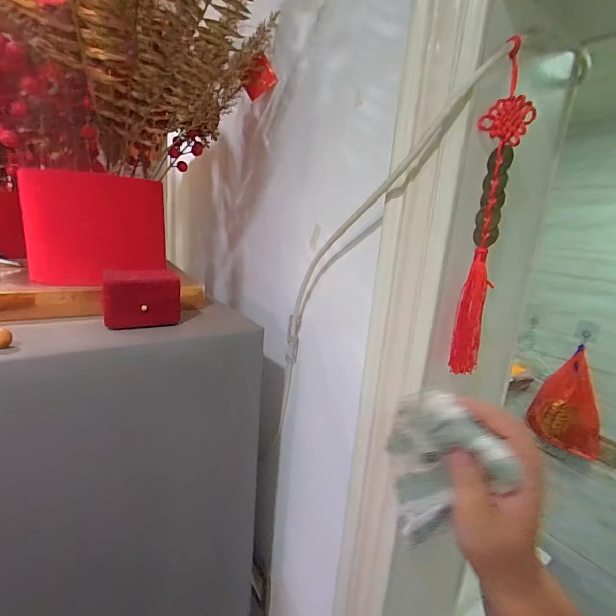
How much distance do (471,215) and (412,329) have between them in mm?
108

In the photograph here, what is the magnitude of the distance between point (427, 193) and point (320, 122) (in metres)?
0.20

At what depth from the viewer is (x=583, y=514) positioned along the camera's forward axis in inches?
41.71

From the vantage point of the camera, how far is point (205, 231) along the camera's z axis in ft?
2.53

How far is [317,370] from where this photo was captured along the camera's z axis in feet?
1.53

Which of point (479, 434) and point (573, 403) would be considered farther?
point (573, 403)

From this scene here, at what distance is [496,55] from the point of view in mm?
270

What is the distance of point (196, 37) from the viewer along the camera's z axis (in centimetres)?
37.3

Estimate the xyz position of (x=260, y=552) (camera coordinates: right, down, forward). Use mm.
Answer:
(-84, 428, 634)

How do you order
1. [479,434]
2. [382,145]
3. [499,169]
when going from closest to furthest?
[479,434] < [499,169] < [382,145]

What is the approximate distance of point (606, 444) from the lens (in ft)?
3.64

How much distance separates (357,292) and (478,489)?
0.21 metres

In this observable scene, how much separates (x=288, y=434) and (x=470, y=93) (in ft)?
1.50

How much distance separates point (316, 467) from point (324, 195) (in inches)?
13.62

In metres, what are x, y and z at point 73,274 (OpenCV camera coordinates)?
(-0.309, -0.044, 0.478)

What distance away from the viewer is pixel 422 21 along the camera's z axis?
28.5 centimetres

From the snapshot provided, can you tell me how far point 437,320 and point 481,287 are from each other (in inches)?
1.78

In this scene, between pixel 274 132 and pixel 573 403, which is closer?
pixel 274 132

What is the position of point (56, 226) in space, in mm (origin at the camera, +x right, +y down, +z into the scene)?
(-315, -102, 454)

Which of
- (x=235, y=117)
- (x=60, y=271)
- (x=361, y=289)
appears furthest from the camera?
(x=235, y=117)

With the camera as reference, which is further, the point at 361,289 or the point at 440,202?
the point at 361,289

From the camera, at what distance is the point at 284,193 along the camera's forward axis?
50.3 cm

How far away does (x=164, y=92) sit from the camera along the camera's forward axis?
40.3cm
